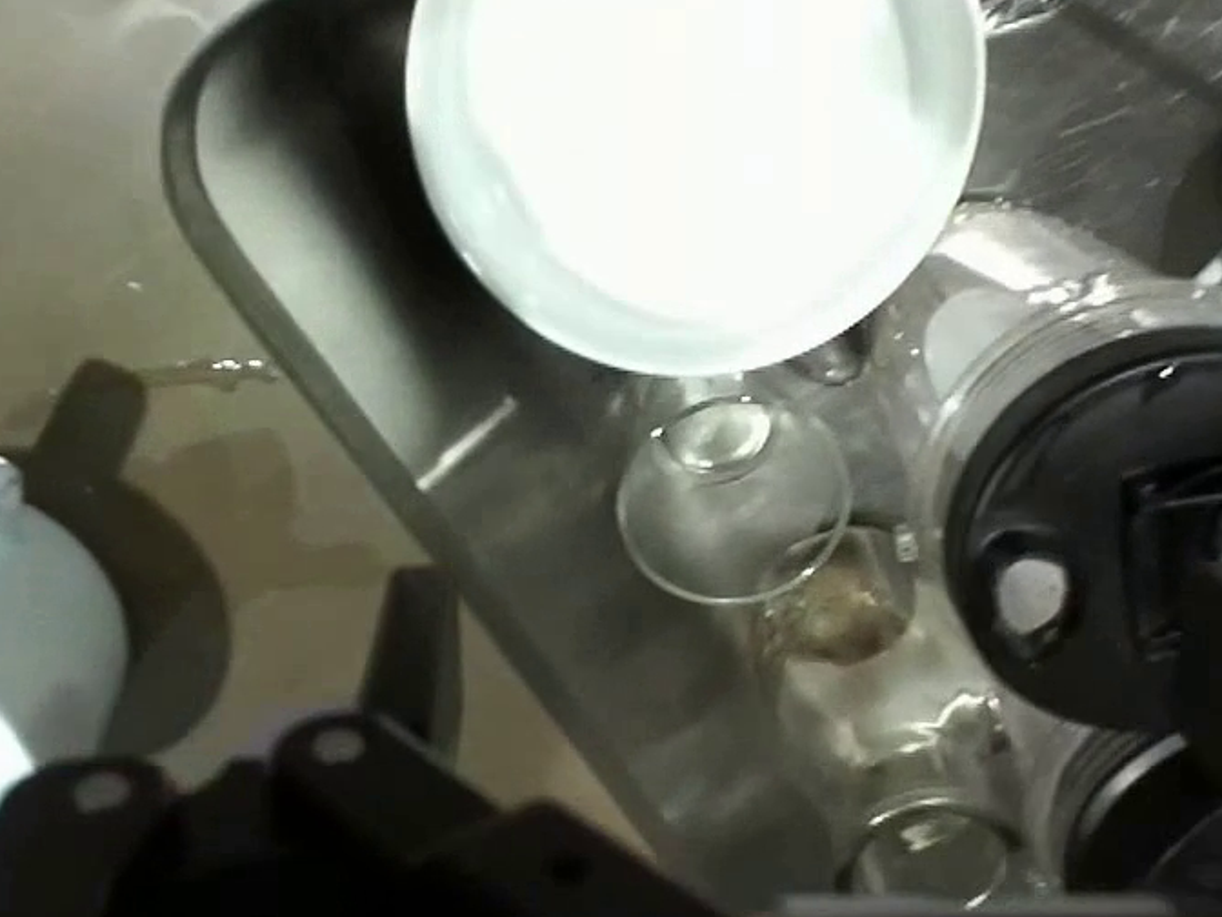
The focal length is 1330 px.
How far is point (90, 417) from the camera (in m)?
0.302
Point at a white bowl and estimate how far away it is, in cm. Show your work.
Pixel: (693, 40)
Edges: (406, 104), (981, 104)
Span in the image = 981 − 406 = 575 px
Real span ≈ 16.1 cm
Depth = focal length × real span / span in the image = 1330 × 16.1 / 575 = 37.2 cm
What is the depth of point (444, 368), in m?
0.431
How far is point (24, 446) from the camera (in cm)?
30.6
